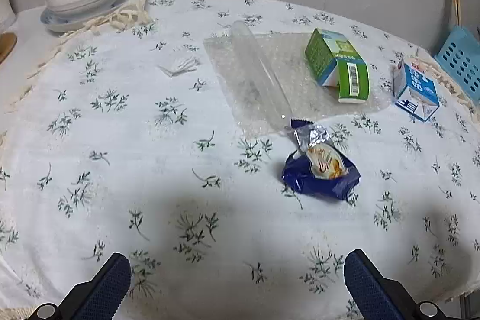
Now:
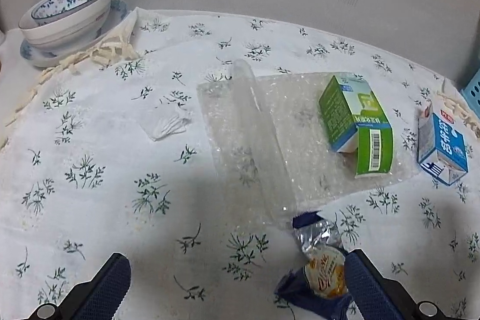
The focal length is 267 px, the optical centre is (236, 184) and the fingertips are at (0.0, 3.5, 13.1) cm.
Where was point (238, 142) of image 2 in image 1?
[241, 77]
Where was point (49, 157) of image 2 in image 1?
[74, 93]
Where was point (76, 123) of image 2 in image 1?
[100, 68]
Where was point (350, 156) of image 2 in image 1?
[334, 89]
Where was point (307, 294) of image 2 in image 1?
[310, 179]
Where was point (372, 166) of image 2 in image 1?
[352, 91]
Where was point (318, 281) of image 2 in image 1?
[319, 164]
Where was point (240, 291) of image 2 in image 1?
[251, 182]
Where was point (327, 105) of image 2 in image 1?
[311, 52]
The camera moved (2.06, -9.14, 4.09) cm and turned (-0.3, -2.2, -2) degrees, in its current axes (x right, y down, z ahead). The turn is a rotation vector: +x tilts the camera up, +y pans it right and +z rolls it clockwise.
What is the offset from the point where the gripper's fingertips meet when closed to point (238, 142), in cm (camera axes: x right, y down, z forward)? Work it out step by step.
Same point in image 1: (241, 77)
Lens distortion: too large to triangulate
Estimated depth ≈ 27.4 cm
Right of the camera = (x - centre x) * depth / focal length = (238 - 236) * 27.4 / 267 = 0.2 cm
Down from the camera = (y - centre y) * depth / focal length = (142 - 184) * 27.4 / 267 = -4.3 cm
From the fingertips = (right, down, depth) - fingertips = (0.2, -4.3, 27.4) - (0.0, 3.5, 13.1) = (0.2, -7.8, 14.3) cm
Between the fingers? no
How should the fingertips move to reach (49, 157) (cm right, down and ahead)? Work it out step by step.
Same point in image 1: (74, 93)
Lens distortion: too large to triangulate
Estimated depth ≈ 24.2 cm
Right of the camera ≈ -20.7 cm
Down from the camera ≈ -3.0 cm
From the fingertips = (right, down, depth) - fingertips = (-20.7, -3.0, 24.2) - (0.0, 3.5, 13.1) = (-20.7, -6.5, 11.1) cm
Between the fingers? no
